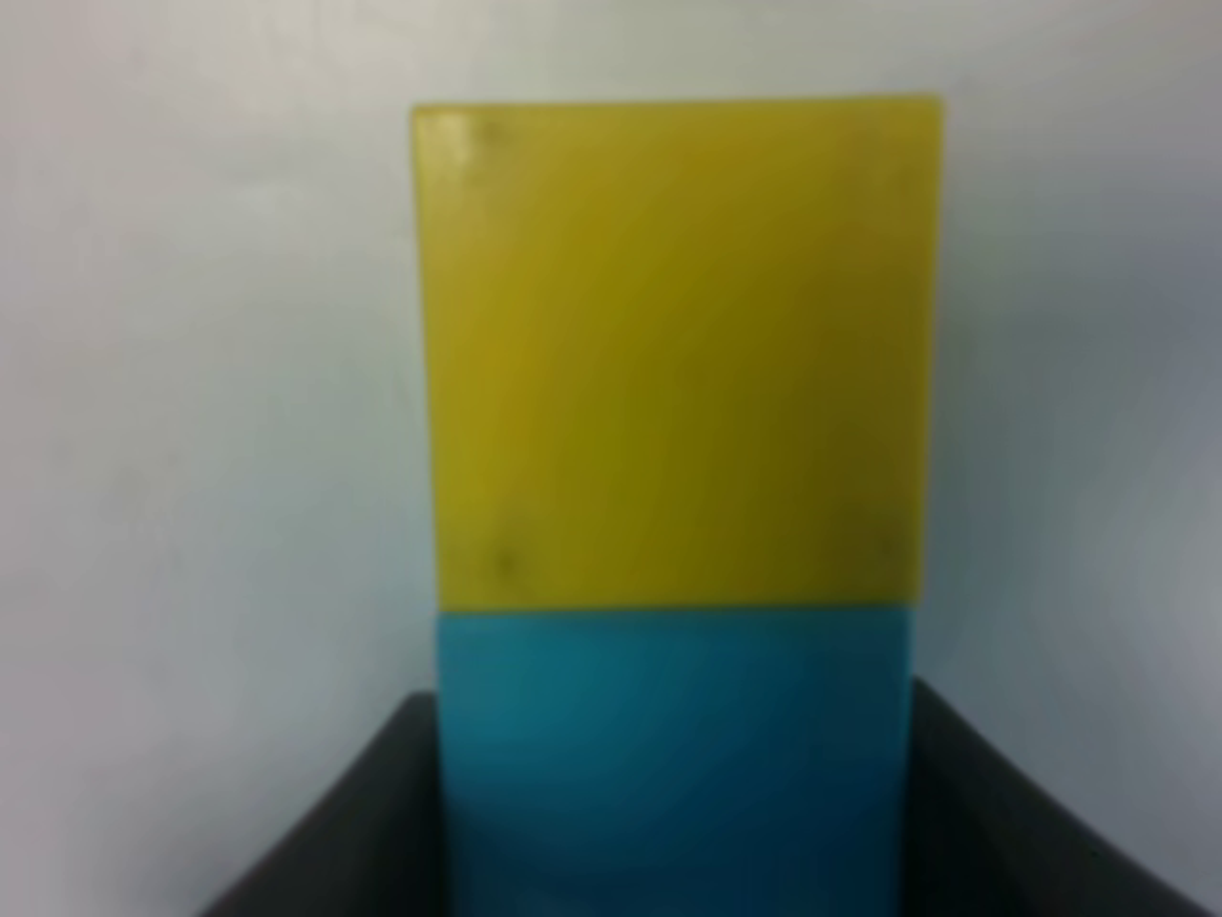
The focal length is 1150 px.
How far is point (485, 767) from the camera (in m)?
0.106
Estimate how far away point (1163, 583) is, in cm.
13.1
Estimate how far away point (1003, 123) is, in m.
0.118
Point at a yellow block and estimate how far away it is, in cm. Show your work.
Location: (680, 354)
Opposite edges: (428, 359), (929, 349)
Size in the image = sqrt((929 - 428)^2 + (359 - 349)^2) = 501 px
Actual size: about 4.2 cm
Depth = focal length * actual size / size in the image = 1150 * 4.2 / 501 = 9.6 cm
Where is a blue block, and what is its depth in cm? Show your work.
Location: (667, 747)
Opposite edges: (442, 762), (904, 762)
Size in the image = 904 - 442 = 462 px
Actual size: about 4.2 cm
Depth = focal length * actual size / size in the image = 1150 * 4.2 / 462 = 10.5 cm
